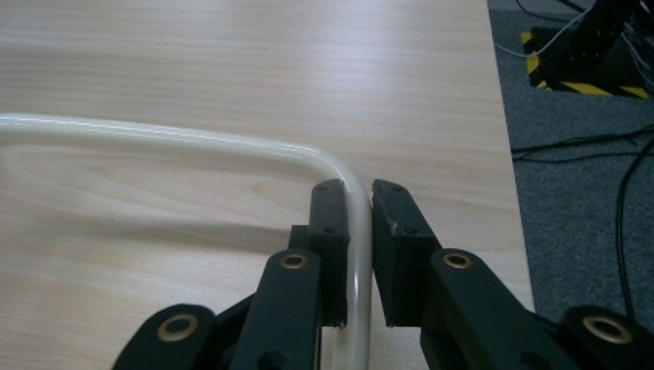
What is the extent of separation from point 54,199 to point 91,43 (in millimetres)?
150

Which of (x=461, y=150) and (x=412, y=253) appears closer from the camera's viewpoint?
(x=412, y=253)

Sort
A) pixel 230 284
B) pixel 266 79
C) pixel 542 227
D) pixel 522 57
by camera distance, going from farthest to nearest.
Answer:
1. pixel 522 57
2. pixel 542 227
3. pixel 266 79
4. pixel 230 284

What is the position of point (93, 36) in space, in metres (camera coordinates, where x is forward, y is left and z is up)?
(0.266, 0.186, 0.119)

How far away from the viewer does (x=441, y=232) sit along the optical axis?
15.2 cm

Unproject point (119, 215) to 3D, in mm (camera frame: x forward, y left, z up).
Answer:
(169, 105, -15)

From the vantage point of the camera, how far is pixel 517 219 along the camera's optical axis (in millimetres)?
153

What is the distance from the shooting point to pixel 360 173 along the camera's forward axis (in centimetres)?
17.3

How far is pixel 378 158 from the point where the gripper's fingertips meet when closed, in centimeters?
7.2

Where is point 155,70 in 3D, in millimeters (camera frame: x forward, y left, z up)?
(235, 121, 81)

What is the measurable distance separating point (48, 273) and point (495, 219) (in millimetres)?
208

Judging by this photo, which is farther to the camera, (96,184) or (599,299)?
(599,299)

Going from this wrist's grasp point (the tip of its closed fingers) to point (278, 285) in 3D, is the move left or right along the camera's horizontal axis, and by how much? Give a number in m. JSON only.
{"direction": "left", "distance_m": 0.017}

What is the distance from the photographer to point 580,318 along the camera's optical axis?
55 mm

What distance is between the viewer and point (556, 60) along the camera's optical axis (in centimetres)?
119.3

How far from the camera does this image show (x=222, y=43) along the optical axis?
0.813ft

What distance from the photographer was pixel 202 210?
167 millimetres

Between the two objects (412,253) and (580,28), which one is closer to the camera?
(412,253)

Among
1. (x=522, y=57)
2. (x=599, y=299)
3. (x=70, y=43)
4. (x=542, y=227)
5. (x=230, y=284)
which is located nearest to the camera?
(x=230, y=284)

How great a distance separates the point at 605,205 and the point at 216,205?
111.3 centimetres

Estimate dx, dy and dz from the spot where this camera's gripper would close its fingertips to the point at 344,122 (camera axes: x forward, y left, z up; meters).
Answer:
(0.082, -0.002, 0.043)

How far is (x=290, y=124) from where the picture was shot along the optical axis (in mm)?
196

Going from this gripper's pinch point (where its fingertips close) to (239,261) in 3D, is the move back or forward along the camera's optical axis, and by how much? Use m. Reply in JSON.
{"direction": "forward", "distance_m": 0.038}

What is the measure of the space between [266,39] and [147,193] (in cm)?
14.2

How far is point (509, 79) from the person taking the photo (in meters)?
1.213

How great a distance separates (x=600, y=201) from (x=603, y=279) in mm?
234

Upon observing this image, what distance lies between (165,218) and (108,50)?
171 mm
